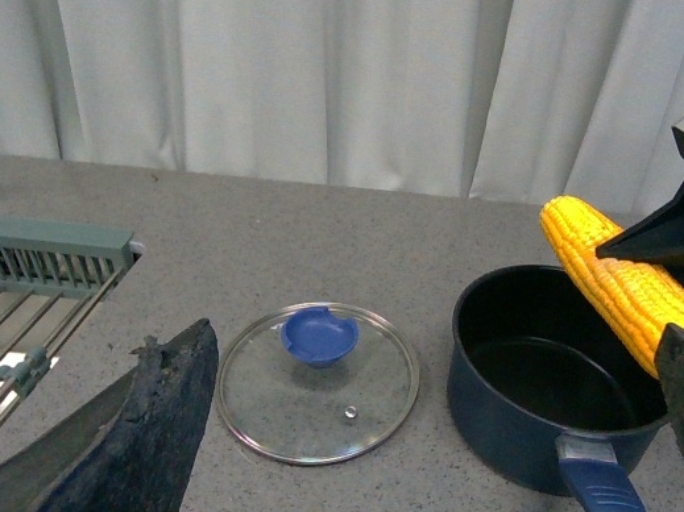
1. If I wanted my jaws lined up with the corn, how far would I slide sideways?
Right 128 mm.
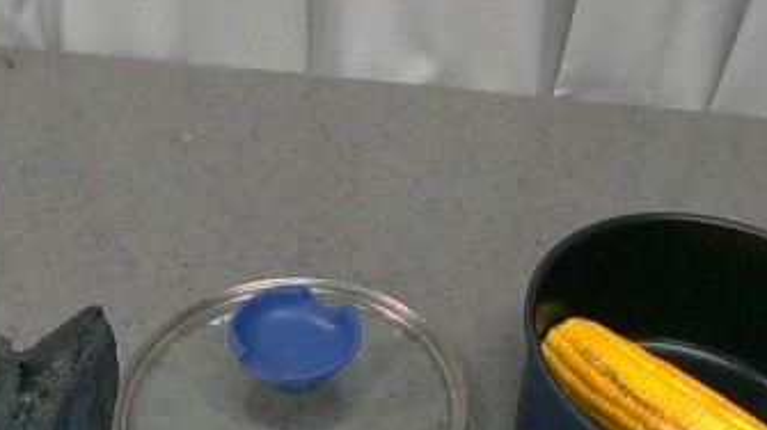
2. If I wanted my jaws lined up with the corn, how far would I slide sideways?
Right 98 mm.
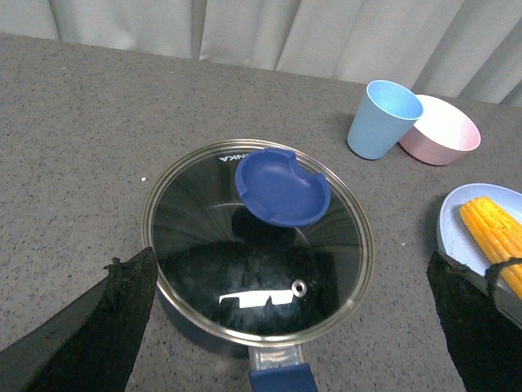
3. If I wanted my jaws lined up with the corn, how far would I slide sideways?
Right 246 mm.
